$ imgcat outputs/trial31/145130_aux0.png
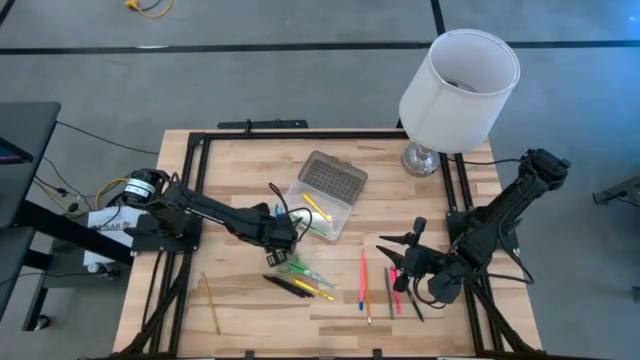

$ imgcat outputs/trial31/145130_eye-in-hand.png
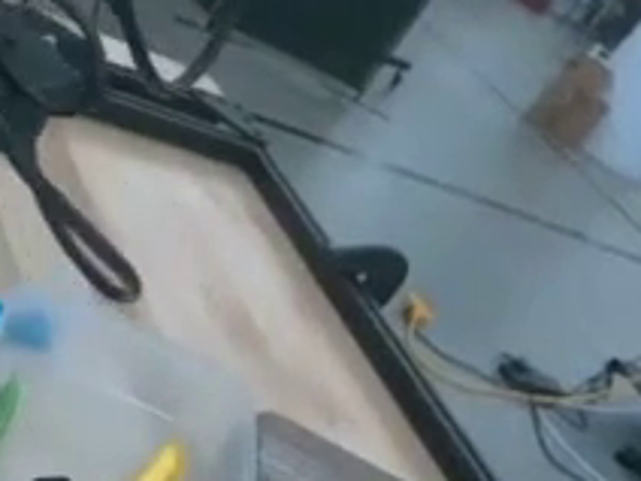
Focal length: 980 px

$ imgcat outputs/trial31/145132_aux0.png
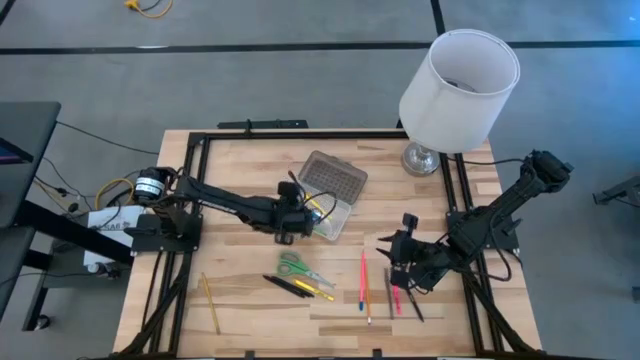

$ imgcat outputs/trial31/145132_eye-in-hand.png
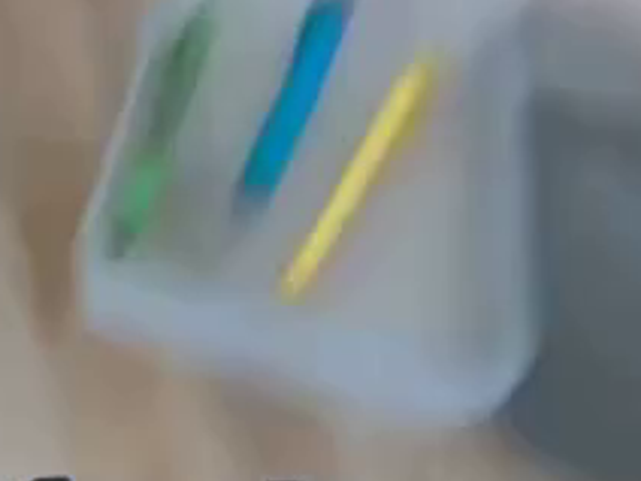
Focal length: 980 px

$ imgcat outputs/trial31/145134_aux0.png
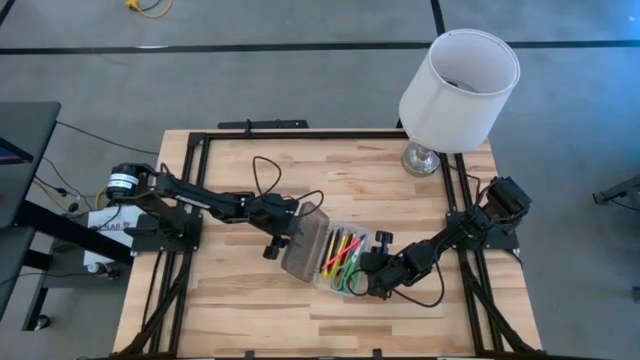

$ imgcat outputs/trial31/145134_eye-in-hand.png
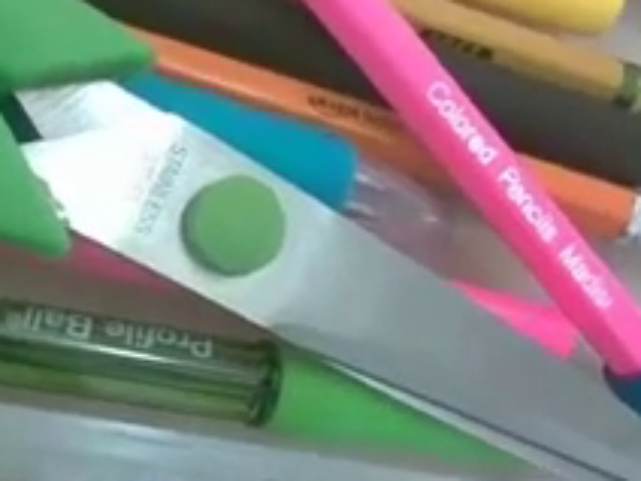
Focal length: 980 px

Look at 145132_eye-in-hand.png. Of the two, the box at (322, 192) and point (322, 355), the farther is the box at (322, 192).
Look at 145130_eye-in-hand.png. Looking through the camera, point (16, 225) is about 0.56m away.
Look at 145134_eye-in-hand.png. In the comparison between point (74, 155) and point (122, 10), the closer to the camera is point (74, 155).
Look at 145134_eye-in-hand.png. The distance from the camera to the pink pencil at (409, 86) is 0.11m.
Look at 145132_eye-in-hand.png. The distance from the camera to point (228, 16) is 0.41m.
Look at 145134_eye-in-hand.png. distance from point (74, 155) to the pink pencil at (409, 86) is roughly 0.04m
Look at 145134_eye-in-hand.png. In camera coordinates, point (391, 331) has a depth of 0.11m.
